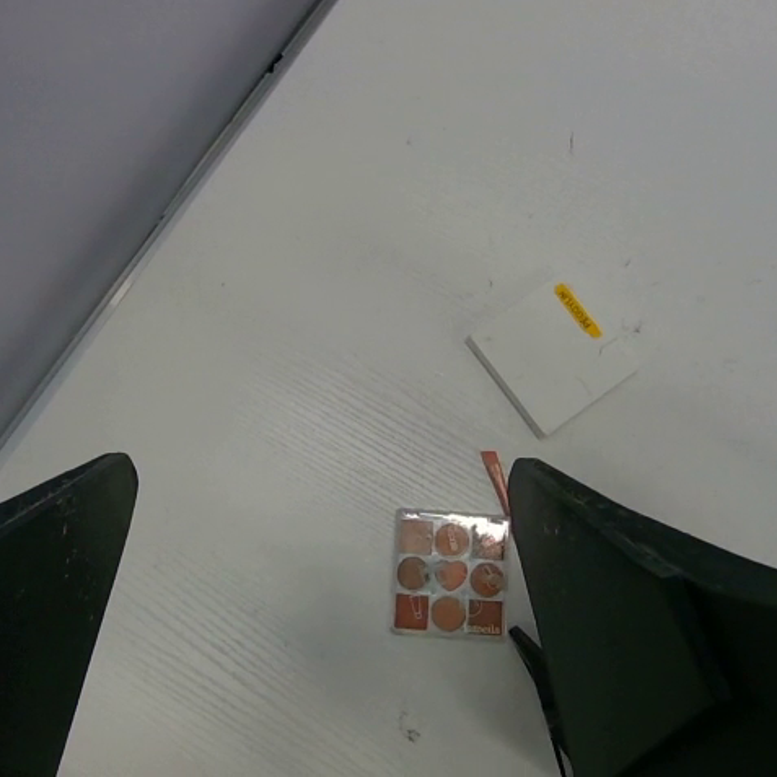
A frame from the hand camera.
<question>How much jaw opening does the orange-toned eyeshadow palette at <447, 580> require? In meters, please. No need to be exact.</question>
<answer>It's about 0.06 meters across.</answer>
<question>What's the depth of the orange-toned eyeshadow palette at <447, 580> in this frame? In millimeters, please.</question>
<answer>Its depth is about 359 millimeters.</answer>
